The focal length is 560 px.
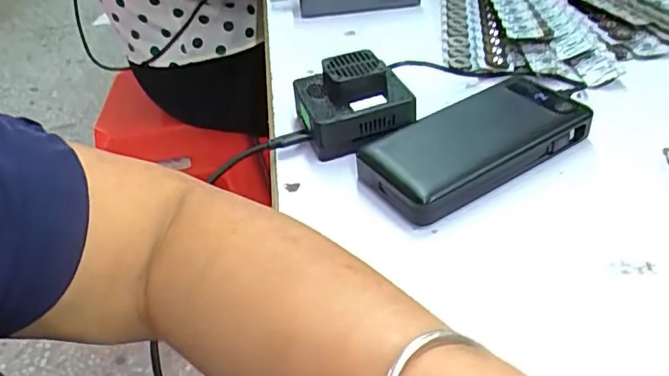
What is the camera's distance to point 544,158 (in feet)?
1.28

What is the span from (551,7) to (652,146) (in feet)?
0.76

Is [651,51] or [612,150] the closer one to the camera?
[612,150]

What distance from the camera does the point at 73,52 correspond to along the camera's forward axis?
2.14 meters

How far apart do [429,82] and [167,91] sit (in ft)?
1.82

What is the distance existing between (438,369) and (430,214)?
0.613 feet

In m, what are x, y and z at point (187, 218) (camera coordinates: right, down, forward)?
(-0.060, 0.012, 0.230)

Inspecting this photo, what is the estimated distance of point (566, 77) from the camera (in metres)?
0.48

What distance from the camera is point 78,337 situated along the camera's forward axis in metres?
0.24

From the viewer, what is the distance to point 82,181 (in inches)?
8.17

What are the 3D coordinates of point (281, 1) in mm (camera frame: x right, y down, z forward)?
(-65, -226, 686)

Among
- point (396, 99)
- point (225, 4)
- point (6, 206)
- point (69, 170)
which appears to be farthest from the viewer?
point (225, 4)

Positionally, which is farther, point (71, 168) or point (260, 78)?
point (260, 78)

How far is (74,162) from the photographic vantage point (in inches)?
8.41

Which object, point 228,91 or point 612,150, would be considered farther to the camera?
point 228,91

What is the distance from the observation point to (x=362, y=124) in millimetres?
406

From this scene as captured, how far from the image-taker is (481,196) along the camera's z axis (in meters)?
0.37

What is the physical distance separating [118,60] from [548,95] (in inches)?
26.76

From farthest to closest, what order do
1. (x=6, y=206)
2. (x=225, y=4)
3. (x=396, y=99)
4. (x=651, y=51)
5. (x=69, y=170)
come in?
(x=225, y=4) → (x=651, y=51) → (x=396, y=99) → (x=69, y=170) → (x=6, y=206)

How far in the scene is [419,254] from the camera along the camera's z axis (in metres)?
0.35

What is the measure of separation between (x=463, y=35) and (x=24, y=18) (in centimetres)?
226.2

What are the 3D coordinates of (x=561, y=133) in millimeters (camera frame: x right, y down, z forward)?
(154, -37, 383)

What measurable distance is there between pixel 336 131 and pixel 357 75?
0.05 meters
